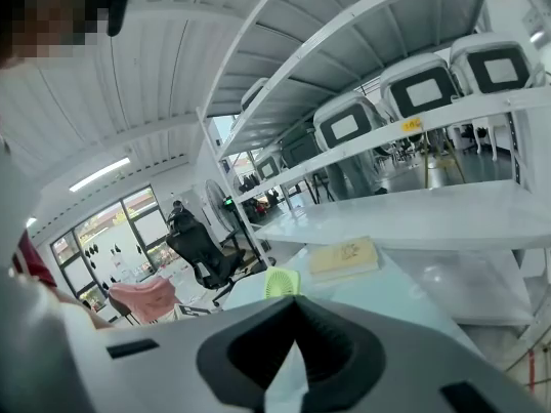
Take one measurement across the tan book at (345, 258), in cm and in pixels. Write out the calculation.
Physical size ≈ 22.1 cm
Endpoints: (309, 267), (376, 251)
Size in the image = sqrt((376 - 309)^2 + (267 - 251)^2) = 69 px
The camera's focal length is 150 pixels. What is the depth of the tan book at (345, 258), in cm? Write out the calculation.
Depth = focal length * physical size / size in the image = 150 * 22.1 / 69 = 48.0 cm
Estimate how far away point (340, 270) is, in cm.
44.3
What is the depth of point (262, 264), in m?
2.195
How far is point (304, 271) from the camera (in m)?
0.566
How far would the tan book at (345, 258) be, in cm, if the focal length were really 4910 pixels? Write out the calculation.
Depth = focal length * physical size / size in the image = 4910 * 22.1 / 69 = 1572.6 cm
